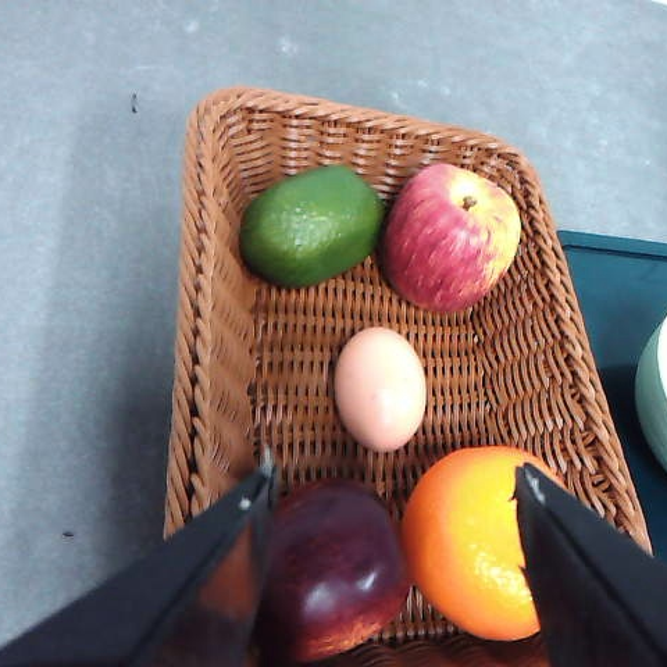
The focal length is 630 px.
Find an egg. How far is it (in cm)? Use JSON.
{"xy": [380, 375], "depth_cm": 29.1}
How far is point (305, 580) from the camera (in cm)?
21.8
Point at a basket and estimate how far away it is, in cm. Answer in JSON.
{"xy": [510, 367], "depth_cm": 34.5}
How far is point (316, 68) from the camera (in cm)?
45.2
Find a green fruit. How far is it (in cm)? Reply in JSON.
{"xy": [311, 225], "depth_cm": 30.2}
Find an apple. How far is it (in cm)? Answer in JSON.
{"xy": [450, 239], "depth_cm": 31.1}
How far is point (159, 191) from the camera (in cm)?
35.8
